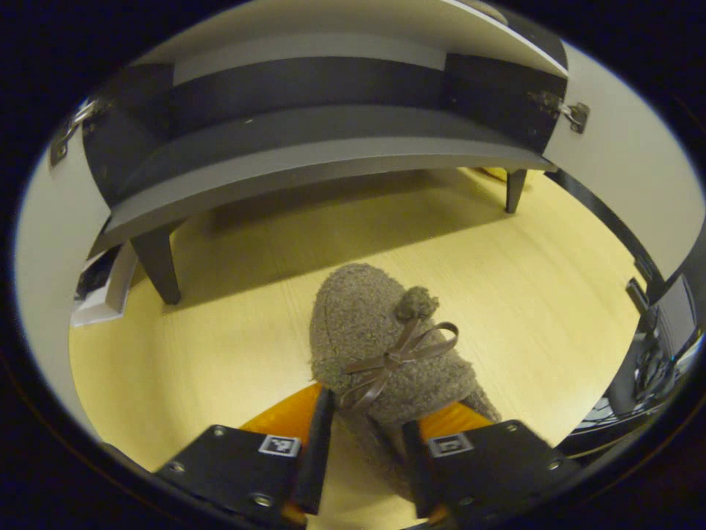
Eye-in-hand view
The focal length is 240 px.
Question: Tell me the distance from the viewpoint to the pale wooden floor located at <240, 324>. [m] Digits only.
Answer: 0.173

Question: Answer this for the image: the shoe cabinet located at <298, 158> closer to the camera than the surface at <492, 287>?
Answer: Yes

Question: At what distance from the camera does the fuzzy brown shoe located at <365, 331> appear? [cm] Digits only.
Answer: 12.7

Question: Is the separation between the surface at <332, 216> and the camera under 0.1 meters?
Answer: No

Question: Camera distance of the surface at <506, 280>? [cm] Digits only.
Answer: 21.3

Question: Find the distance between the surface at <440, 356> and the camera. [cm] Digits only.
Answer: 10.8

